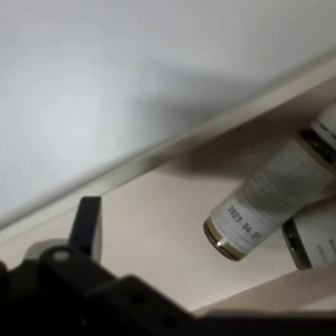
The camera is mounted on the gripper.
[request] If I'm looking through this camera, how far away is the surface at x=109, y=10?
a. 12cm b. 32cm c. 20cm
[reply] c
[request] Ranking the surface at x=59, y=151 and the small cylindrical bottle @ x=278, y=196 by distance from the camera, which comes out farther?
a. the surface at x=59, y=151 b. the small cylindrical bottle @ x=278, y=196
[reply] a
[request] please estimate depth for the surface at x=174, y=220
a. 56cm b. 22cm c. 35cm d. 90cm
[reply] b
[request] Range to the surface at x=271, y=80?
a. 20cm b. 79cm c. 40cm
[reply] a
